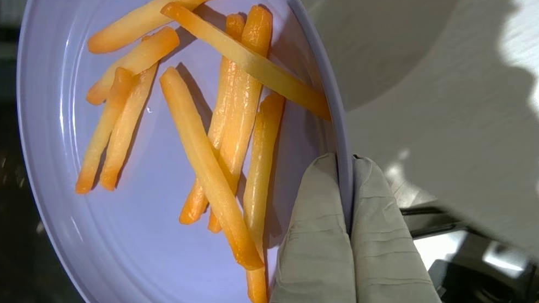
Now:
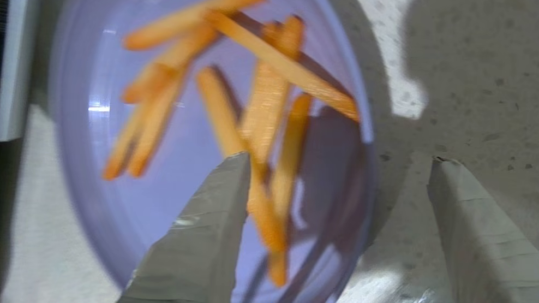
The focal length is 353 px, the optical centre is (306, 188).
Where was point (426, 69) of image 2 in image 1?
out of view
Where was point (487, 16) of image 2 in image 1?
out of view
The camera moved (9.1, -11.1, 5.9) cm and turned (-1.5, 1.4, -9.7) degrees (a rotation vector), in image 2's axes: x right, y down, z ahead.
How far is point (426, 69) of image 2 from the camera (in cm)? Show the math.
In image 1: out of view, so can't triangulate
Estimated depth ≈ 13.4 cm
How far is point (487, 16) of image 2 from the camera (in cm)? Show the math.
In image 1: out of view, so can't triangulate
Estimated depth ≈ 12.1 cm
